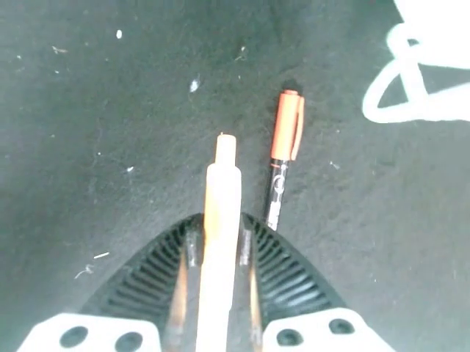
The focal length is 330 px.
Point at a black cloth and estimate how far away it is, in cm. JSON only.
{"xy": [88, 110], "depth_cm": 18.5}
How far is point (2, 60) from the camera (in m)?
0.170
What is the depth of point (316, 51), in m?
0.207
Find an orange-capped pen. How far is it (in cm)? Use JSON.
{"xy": [282, 161], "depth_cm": 21.5}
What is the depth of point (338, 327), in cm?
8.0
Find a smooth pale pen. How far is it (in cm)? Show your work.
Pixel: (219, 191)
Opposite edges: (204, 242), (236, 244)
Size in pixels = √((236 - 204)² + (244 - 242)²) = 32 px
True size ≈ 1.3 cm
Depth = focal length · true size / size in pixels = 330 · 1.3 / 32 = 13.4 cm
